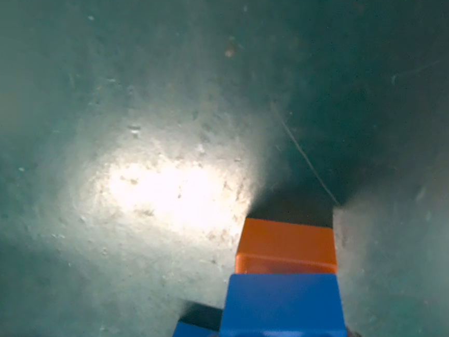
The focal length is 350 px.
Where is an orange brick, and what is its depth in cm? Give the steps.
Position in the image: (286, 246)
Endpoints: (238, 245), (334, 245)
Span in the image = 334 - 238 = 96 px
Real span: about 3.2 cm
Depth = focal length * real span / span in the image = 350 * 3.2 / 96 = 11.7 cm
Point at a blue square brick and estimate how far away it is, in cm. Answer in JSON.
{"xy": [283, 321], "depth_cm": 8.9}
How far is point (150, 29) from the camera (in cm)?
10.6
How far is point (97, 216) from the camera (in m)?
0.133
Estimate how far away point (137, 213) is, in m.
0.130
